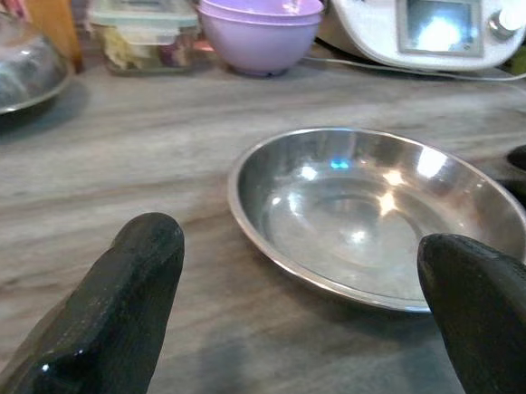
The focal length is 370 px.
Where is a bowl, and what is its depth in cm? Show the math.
Position in the image: (257, 49)
Opposite edges: (209, 41), (307, 51)
Size in pixels = √((307 − 209)² + (51 − 41)²) = 99 px
Physical size ≈ 11.0 cm
Depth = focal length × physical size ÷ size in pixels = 370 × 11.0 ÷ 99 = 41.1 cm
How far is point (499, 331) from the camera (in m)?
0.069
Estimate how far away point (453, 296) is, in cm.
8.5
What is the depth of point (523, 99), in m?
0.439
